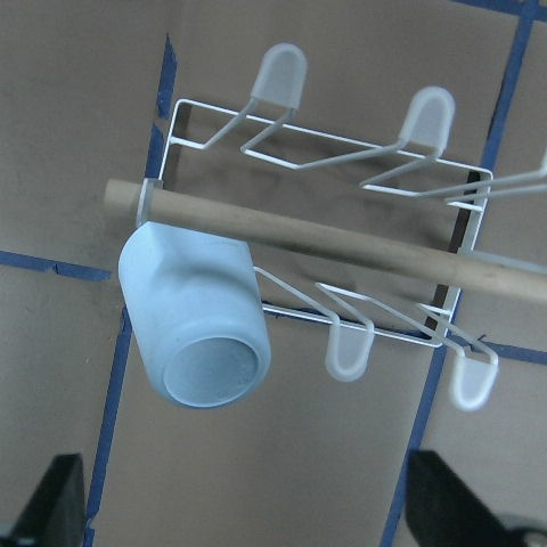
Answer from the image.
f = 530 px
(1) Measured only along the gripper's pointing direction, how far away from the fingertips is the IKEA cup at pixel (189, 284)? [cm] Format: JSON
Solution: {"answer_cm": 8.6}
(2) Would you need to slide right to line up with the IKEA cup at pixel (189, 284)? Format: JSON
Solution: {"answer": false}
